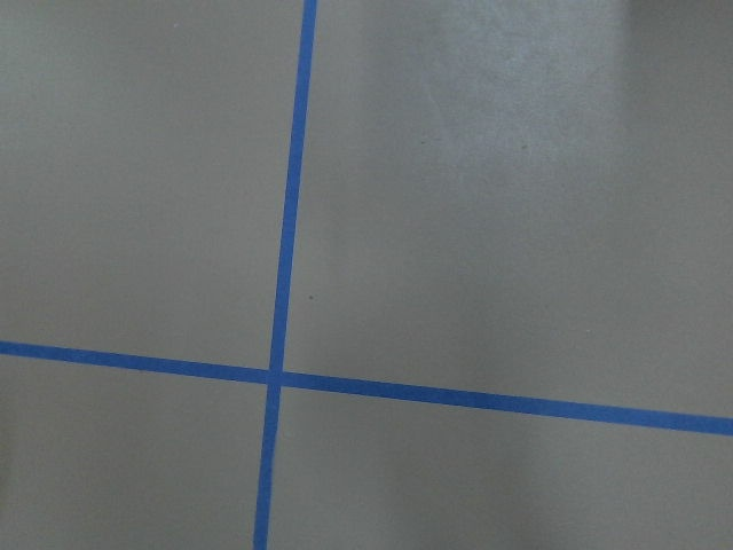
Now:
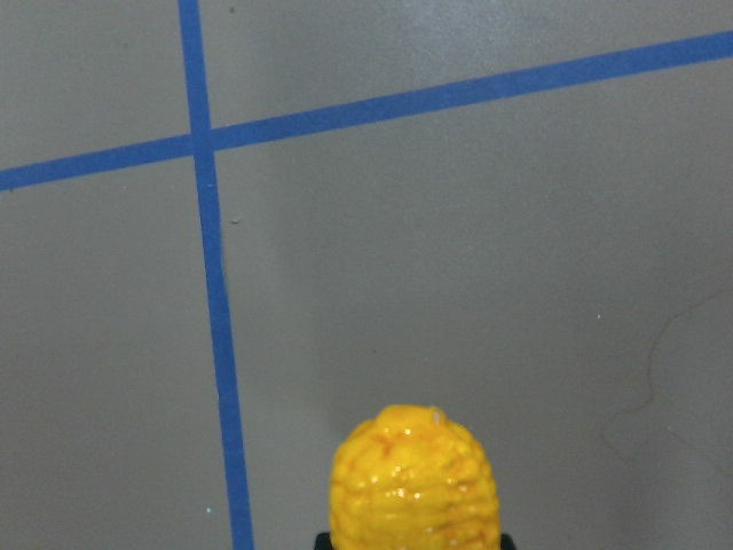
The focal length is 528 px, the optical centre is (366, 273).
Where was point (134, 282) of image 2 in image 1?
[197, 429]
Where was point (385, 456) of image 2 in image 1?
out of view
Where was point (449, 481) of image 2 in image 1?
out of view
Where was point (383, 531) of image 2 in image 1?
out of view
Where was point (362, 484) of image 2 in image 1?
out of view
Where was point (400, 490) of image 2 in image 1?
out of view
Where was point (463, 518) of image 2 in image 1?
out of view
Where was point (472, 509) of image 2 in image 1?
out of view
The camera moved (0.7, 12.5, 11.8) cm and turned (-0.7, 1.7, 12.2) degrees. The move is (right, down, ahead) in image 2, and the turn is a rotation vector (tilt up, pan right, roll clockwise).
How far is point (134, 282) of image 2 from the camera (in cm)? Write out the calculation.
Same point in image 1: (197, 429)
Lens distortion: small
Corrected for the turn = (197, 429) rotated by (0.7, -1.7, -12.2) degrees = (217, 457)
Shift in y = 457 - 282 = 175 px
Pixels from centre = 457 - 273 = 184 px
Depth = (focal length × move down - pixels from centre × move ahead) / shift = (528 × 12.5 - 184 × 11.8) / 175 = (6600 - 2171.2) / 175 = 4428.8 / 175 = 25.3 cm
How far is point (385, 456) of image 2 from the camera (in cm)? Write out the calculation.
Same point in image 1: out of view, so can't triangulate
Depth by eye ≈ 14.1 cm
